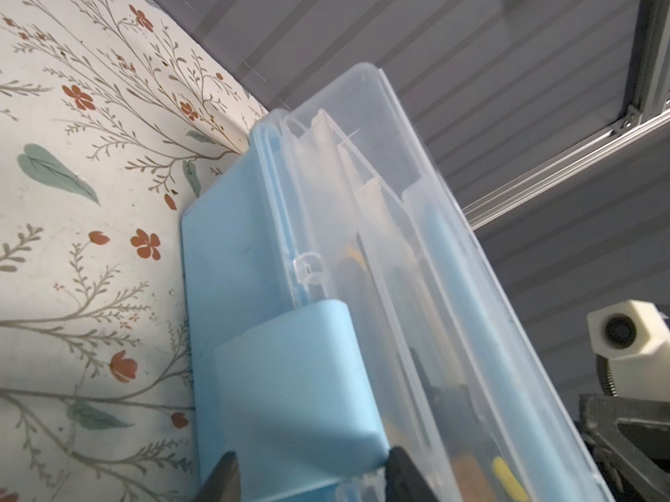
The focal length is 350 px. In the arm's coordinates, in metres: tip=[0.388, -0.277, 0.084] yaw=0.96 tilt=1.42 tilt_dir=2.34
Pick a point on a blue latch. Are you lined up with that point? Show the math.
Blue latch: at (299, 390)
Going straight down, the gripper lands at: (295, 477)
Gap right in the image: about -0.006 m
Gap up in the image: about 0.020 m
Image right, in the arm's axes = (cos(yaw), sin(yaw)) = (cos(0.96), sin(0.96)) = (0.574, 0.819)
Image up, in the arm's axes = (-sin(yaw), cos(yaw)) = (-0.819, 0.574)
Move = gap right * image right + gap up * image up = -0.006 * (0.574, 0.819) + 0.020 * (-0.819, 0.574) = (-0.020, 0.007) m
New position = tip + move = (0.388, -0.277) + (-0.020, 0.007) = (0.368, -0.270) m
Distance to move = sqrt((-0.020)^2 + 0.007^2) = 0.021 m
Lined up (within 0.02 m)? 0.021 >= 0.02, so no
